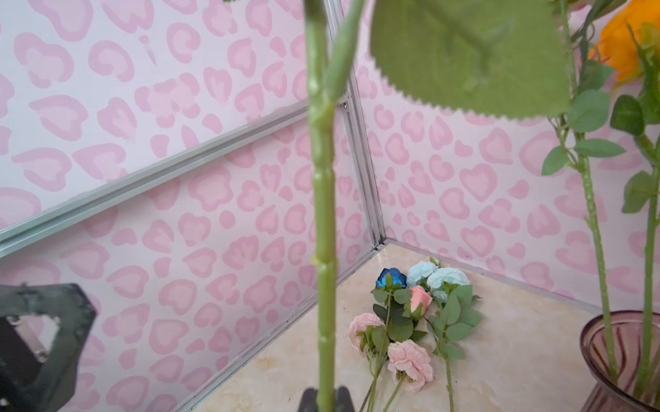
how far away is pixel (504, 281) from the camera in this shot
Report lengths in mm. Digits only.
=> 634
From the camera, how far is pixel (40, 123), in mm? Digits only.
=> 444
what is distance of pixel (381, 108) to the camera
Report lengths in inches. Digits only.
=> 28.6
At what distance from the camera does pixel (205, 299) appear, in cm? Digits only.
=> 63.3
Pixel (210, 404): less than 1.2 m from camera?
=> yes
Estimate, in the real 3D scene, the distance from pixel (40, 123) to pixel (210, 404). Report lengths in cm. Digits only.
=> 51.5
